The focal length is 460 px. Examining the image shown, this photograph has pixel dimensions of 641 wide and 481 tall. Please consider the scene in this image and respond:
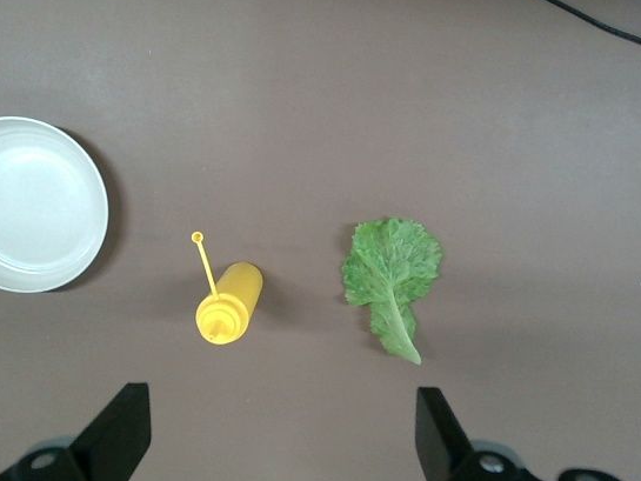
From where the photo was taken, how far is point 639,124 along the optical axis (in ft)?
1.74

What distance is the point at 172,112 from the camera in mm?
516

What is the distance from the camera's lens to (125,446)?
0.13 metres

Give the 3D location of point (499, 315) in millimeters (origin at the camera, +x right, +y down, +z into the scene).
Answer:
(221, 93, 564)

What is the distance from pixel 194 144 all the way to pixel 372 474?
47.3 centimetres

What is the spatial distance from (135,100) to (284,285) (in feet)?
0.90

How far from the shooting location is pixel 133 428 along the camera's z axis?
137 millimetres

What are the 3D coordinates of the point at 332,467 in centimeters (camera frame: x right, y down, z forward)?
(1.5, 29.4, 59.3)

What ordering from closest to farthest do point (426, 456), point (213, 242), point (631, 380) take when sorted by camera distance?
1. point (426, 456)
2. point (213, 242)
3. point (631, 380)

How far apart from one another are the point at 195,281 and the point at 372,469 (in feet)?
1.09

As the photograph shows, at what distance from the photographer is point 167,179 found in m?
0.53

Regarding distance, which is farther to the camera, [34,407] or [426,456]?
[34,407]

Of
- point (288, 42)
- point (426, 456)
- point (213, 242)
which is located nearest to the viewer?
point (426, 456)

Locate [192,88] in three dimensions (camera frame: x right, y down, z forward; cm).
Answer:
(-14.6, -17.3, 51.2)

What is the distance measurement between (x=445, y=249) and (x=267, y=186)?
0.739 ft

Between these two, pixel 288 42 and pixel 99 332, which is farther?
pixel 99 332

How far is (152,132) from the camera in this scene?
0.52 meters

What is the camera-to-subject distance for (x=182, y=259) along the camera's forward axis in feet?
1.78

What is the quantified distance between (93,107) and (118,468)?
48.7 cm

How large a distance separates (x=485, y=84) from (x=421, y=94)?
0.07 m

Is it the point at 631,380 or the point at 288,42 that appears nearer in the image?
the point at 288,42

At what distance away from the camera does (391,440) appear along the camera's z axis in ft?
1.93

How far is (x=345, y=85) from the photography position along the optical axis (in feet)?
1.69
